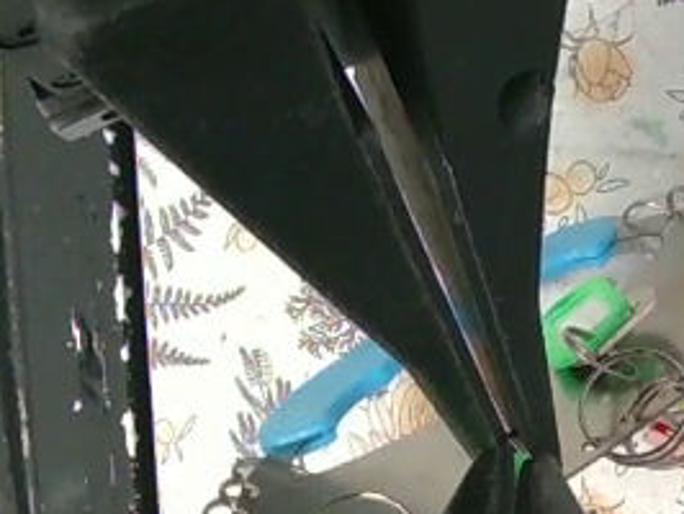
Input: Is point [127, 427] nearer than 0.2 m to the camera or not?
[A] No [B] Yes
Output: [A]
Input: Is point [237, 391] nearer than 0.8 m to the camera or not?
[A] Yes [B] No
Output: [A]
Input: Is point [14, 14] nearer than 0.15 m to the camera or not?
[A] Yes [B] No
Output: [A]
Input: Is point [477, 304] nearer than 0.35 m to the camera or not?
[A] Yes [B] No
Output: [A]
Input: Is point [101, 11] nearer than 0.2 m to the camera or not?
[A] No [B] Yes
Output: [B]
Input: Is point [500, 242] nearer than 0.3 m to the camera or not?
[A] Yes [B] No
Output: [A]
